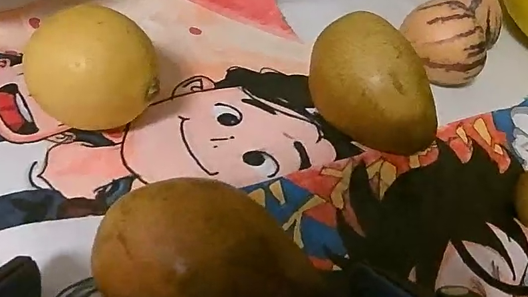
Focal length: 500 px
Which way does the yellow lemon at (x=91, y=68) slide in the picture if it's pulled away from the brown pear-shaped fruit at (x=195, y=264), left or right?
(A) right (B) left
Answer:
B
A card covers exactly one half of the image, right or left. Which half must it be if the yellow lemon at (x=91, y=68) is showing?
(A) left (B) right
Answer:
B
